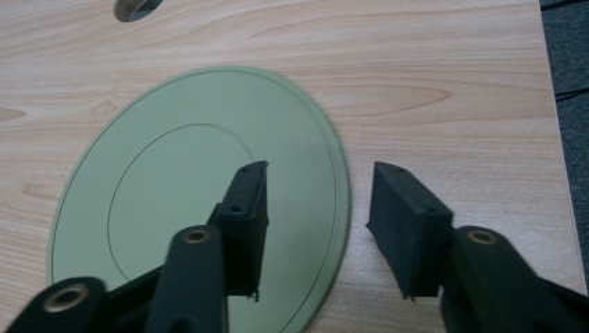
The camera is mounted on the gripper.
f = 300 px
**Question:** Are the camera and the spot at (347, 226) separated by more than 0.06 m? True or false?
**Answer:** true

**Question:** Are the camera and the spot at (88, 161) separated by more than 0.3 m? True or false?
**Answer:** false

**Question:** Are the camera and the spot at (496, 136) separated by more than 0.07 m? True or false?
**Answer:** true

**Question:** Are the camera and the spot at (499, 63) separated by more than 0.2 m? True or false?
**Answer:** false

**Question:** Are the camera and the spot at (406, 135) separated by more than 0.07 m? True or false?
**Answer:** true

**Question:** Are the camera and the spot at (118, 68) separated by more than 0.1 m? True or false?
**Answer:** true

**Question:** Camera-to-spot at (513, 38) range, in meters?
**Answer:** 0.135 m

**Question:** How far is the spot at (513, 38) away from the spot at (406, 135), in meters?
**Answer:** 0.067 m

